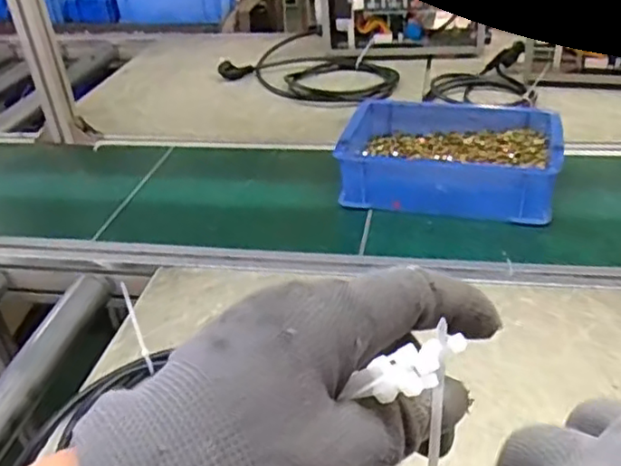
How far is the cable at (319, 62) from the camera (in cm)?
135.5
